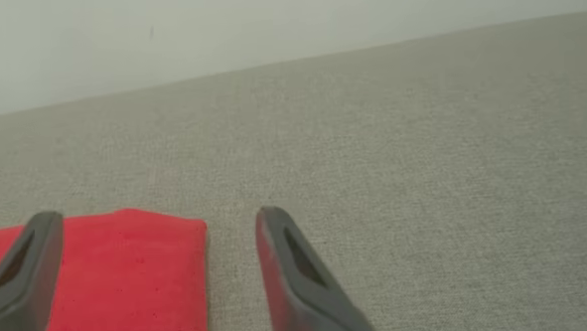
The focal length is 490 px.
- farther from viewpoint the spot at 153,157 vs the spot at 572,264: The spot at 153,157
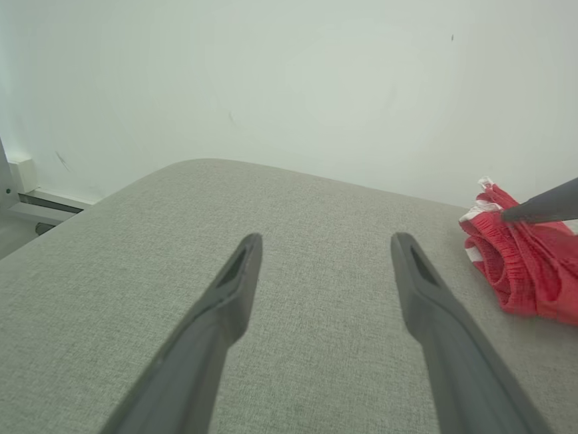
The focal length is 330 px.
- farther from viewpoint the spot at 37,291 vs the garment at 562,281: The spot at 37,291
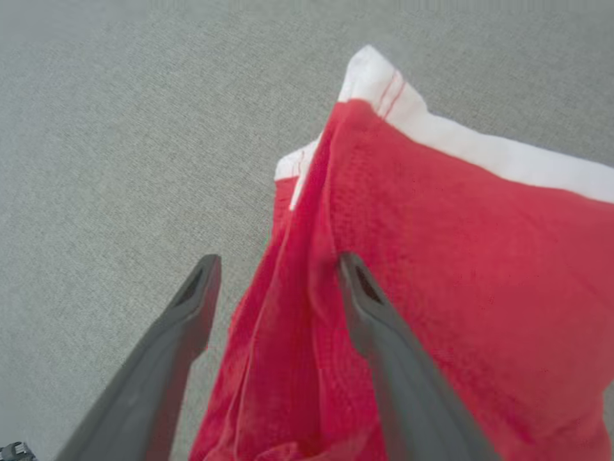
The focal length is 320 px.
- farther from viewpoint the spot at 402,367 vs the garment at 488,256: The garment at 488,256
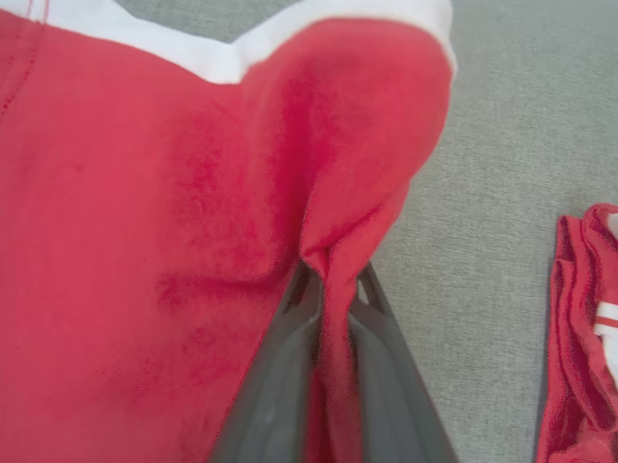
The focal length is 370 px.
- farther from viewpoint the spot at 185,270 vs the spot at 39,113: The spot at 39,113
